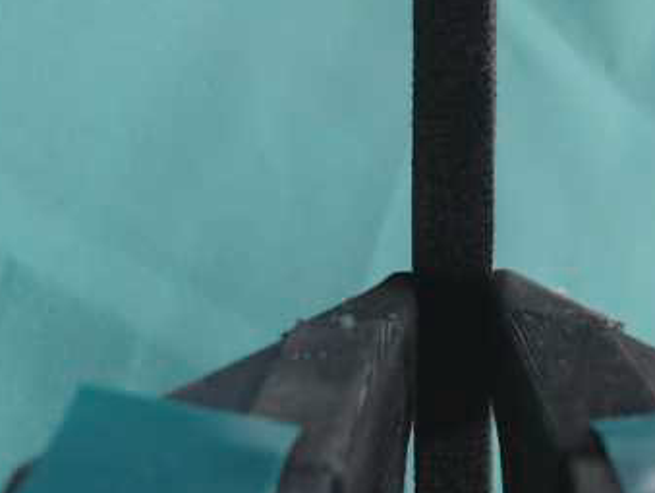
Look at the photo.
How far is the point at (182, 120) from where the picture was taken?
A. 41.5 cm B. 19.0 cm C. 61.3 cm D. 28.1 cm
A
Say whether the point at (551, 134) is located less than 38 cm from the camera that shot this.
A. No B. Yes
A
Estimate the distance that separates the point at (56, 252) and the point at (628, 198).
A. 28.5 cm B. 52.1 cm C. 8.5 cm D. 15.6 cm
A
